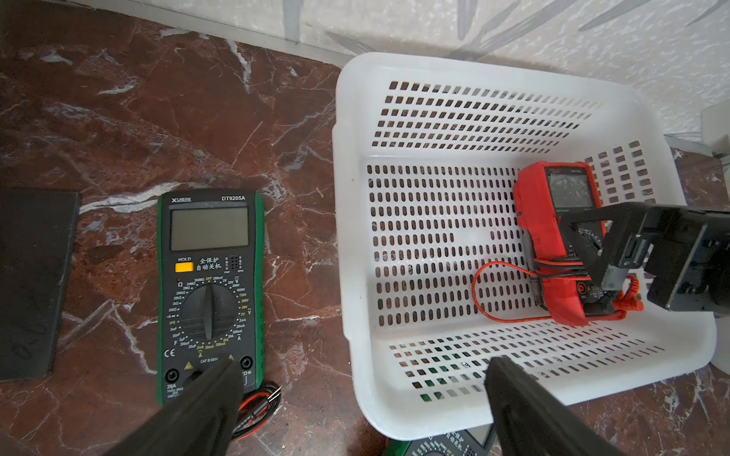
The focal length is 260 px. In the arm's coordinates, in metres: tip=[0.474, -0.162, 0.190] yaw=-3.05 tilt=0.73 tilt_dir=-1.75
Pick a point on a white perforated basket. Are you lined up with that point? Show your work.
White perforated basket: pixel (442, 125)
Going straight down, the gripper lands at: (322, 320)
Gap right in the picture ≈ 0.119 m
Gap up in the picture ≈ 0.193 m
Picture right, in the arm's axes = (cos(yaw), sin(yaw)) = (cos(-3.05), sin(-3.05)) = (-0.996, -0.091)
Picture up, in the arm's axes = (-sin(yaw), cos(yaw)) = (0.091, -0.996)
Move = gap right · picture right + gap up · picture up = 0.119 · (-0.996, -0.091) + 0.193 · (0.091, -0.996) = (-0.101, -0.203) m
Goal = tip + move = (0.474, -0.162) + (-0.101, -0.203) = (0.373, -0.365) m
Length of the move = √((-0.101)² + (-0.203)²) = 0.227 m
Lined up (within 0.02 m)? 0.227 ≥ 0.02, so no
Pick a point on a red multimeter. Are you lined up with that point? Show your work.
Red multimeter: pixel (553, 187)
Going straight down, the gripper lands at: (322, 320)
Gap right in the picture ≈ 0.251 m
Gap up in the picture ≈ 0.136 m
Picture right, in the arm's axes = (cos(yaw), sin(yaw)) = (cos(-3.05), sin(-3.05)) = (-0.996, -0.091)
Picture up, in the arm's axes = (-sin(yaw), cos(yaw)) = (0.091, -0.996)
Move = gap right · picture right + gap up · picture up = 0.251 · (-0.996, -0.091) + 0.136 · (0.091, -0.996) = (-0.238, -0.158) m
Goal = tip + move = (0.474, -0.162) + (-0.238, -0.158) = (0.236, -0.320) m
Length of the move = √((-0.238)² + (-0.158)²) = 0.286 m
Lined up (within 0.02 m)? 0.286 ≥ 0.02, so no
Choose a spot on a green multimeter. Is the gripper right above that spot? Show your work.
Green multimeter: pixel (209, 220)
Going straight down, the gripper lands at: (322, 320)
Gap right in the picture ≈ -0.108 m
Gap up in the picture ≈ 0.086 m
Picture right, in the arm's axes = (cos(yaw), sin(yaw)) = (cos(-3.05), sin(-3.05)) = (-0.996, -0.091)
Picture up, in the arm's axes = (-sin(yaw), cos(yaw)) = (0.091, -0.996)
Move = gap right · picture right + gap up · picture up = -0.108 · (-0.996, -0.091) + 0.086 · (0.091, -0.996) = (0.115, -0.076) m
Goal = tip + move = (0.474, -0.162) + (0.115, -0.076) = (0.589, -0.238) m
Length of the move = √(0.115² + (-0.076)²) = 0.138 m
Lined up (within 0.02 m)? 0.138 ≥ 0.02, so no
